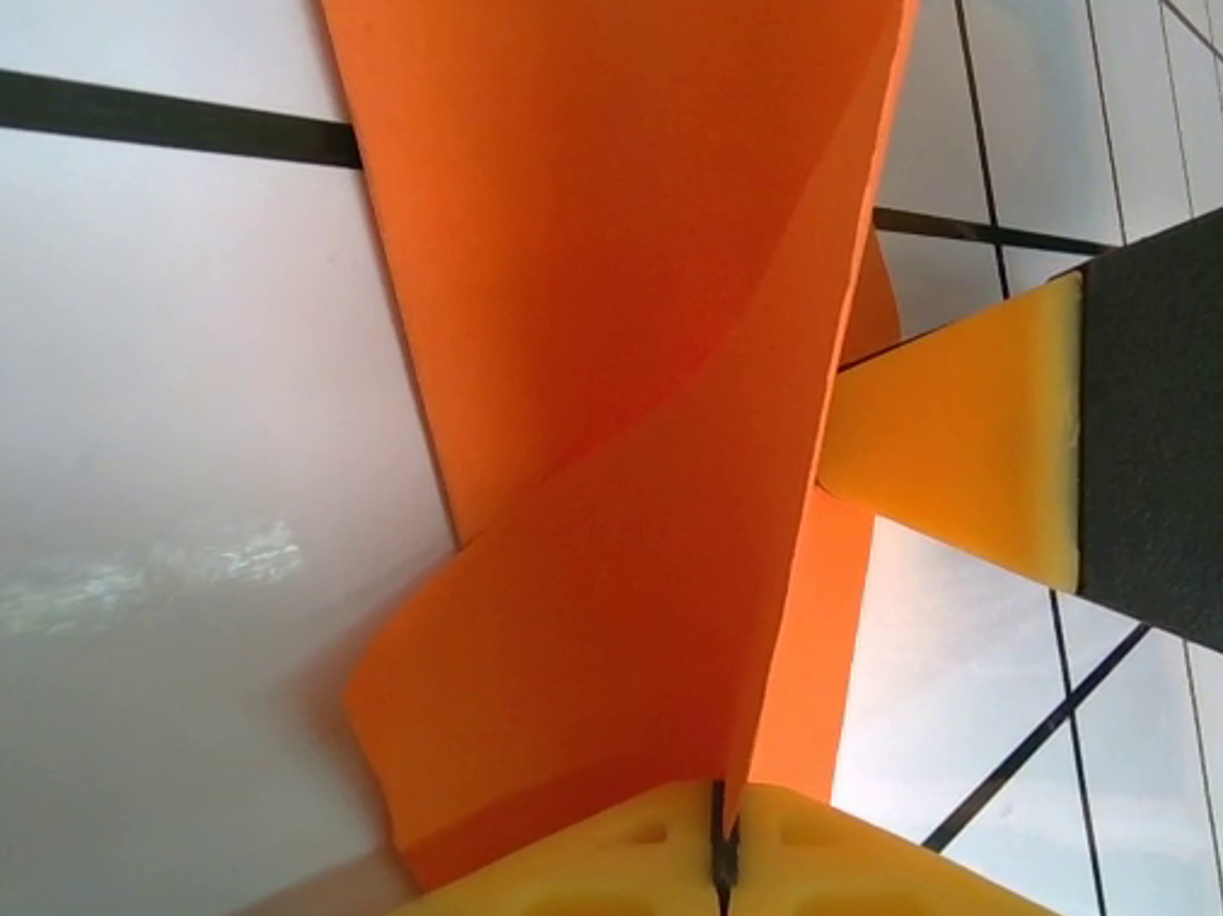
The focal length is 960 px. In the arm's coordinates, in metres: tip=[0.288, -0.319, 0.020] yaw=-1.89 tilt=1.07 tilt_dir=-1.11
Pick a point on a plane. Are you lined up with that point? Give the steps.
Plane: at (619, 262)
Where the gripper would land if lowered vertically: (631, 821)
Error right in the image ≈ -0.015 m
Error up in the image ≈ 0.055 m
Image right, in the arm's axes = (cos(yaw), sin(yaw)) = (cos(-1.89), sin(-1.89)) = (-0.314, -0.949)
Image up, in the arm's axes = (-sin(yaw), cos(yaw)) = (0.949, -0.314)
Move = error right × image right + error up × image up = -0.015 × (-0.314, -0.949) + 0.055 × (0.949, -0.314) = (0.057, -0.003) m
Target = tip + move = (0.288, -0.319) + (0.057, -0.003) = (0.345, -0.322) m
Length of the move = √(0.057² + (-0.003)²) = 0.057 m
Lined up (within 0.02 m)? 0.057 ≥ 0.02, so no
